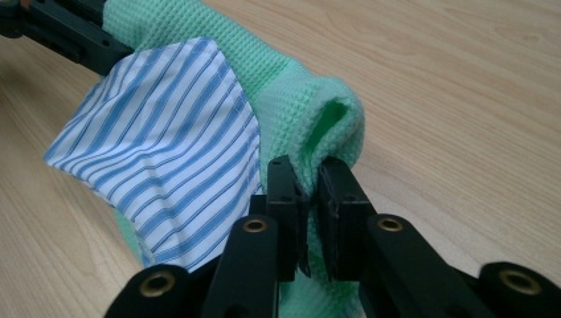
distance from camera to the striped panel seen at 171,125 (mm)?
136
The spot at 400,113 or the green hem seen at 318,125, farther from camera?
spot at 400,113
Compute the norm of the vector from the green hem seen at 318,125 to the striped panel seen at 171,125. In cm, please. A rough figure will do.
8
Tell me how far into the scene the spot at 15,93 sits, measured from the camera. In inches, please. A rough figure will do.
8
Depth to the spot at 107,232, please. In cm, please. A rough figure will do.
15
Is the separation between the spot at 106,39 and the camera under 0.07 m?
no
